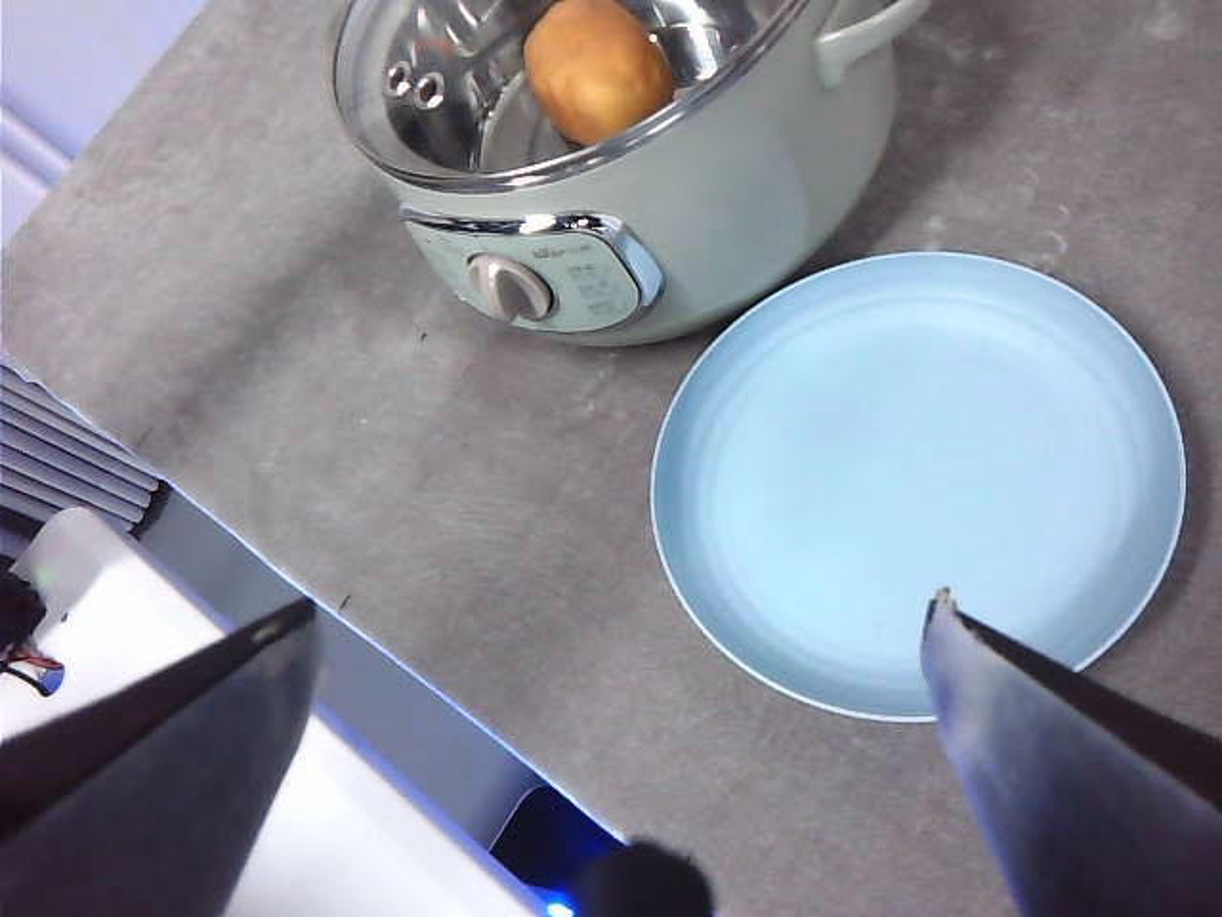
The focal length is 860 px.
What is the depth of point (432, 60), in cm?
42.9
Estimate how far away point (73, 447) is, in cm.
147.3
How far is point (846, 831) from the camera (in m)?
0.315
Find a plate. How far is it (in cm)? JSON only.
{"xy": [917, 480], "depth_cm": 35.6}
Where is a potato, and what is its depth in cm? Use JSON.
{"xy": [596, 65], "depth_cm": 38.8}
